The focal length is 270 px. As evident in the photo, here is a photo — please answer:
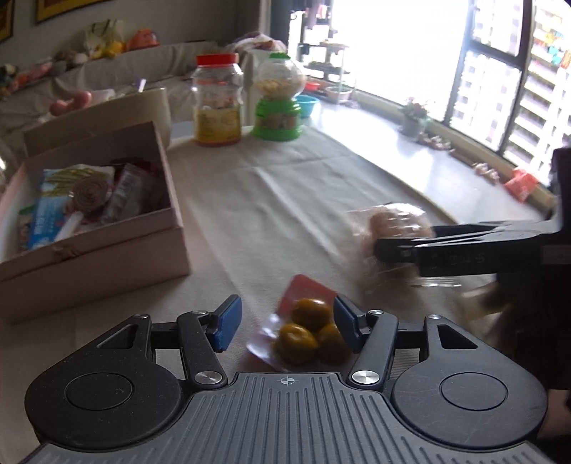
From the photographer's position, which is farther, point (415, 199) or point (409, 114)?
point (409, 114)

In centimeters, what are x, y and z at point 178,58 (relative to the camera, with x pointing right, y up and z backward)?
(-79.3, 133.3, -154.2)

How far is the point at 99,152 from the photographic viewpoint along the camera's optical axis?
262 mm

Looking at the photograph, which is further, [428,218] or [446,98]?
[446,98]

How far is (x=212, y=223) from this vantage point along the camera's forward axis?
258 mm

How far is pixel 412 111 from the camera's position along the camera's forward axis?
2320mm

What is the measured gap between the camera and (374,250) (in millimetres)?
211

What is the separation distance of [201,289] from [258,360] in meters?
0.073

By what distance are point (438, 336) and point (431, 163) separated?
2.315 meters

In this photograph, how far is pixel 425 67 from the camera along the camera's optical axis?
2.196m

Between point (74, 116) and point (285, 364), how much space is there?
1.220 ft

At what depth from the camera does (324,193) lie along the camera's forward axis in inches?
12.46

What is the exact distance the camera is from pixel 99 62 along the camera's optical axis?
121.1cm

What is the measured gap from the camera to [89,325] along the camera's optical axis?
6.20 inches

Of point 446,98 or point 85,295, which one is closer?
point 85,295

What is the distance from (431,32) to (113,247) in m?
3.247

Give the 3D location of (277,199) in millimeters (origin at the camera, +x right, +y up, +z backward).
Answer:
(-9, 43, -298)
